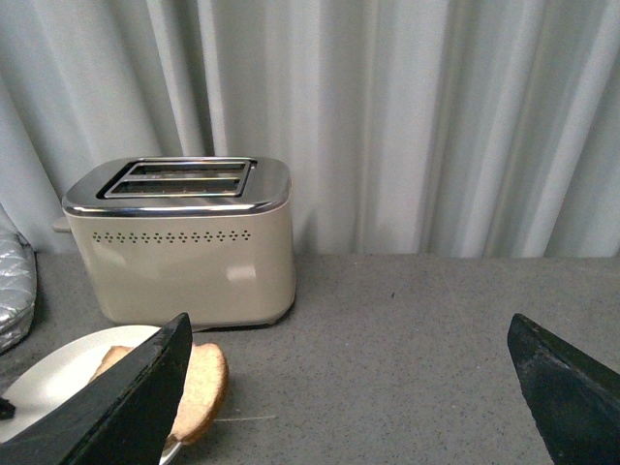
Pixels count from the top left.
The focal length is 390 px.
what sideways move puts the gripper in line with the bread @ (x=207, y=368) (millimetres)? 100 mm to the left
Up or down from the gripper's aim in the wrist cam: how far to the bread @ (x=207, y=368) (millimetres)? 203 mm down
gripper pushed 70 mm where it points... still short of the bread @ (x=207, y=368)? Yep
how far is the toaster @ (x=188, y=234) in front of gripper along the direction its pointing
[millimetres] 277 mm
can u tell if the toaster @ (x=188, y=234) is left or right of gripper Left
